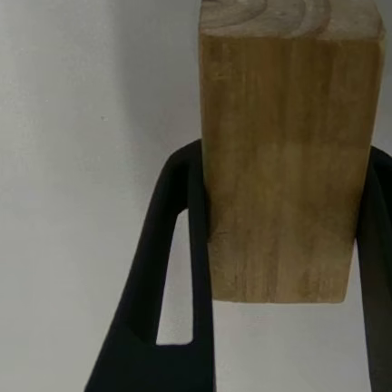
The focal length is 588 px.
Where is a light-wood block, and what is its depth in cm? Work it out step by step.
Location: (288, 124)
Edges: (201, 138), (371, 138)
Span in the image = 371 − 201 = 170 px
Real span ≈ 2.8 cm
Depth = focal length × real span / span in the image = 588 × 2.8 / 170 = 9.7 cm
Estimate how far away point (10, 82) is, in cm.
13.2
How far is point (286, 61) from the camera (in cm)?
8.9
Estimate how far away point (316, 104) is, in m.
0.093
